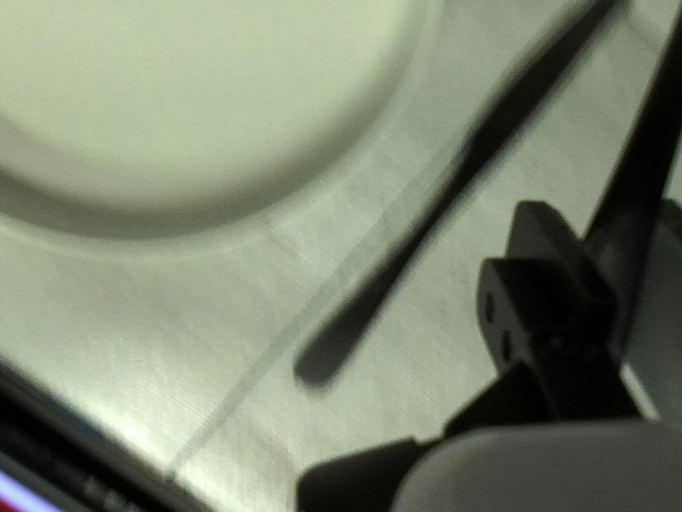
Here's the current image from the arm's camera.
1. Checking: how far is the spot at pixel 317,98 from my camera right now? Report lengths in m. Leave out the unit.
0.337
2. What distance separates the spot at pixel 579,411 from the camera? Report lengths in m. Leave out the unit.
0.104
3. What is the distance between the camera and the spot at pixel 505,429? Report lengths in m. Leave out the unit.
0.085
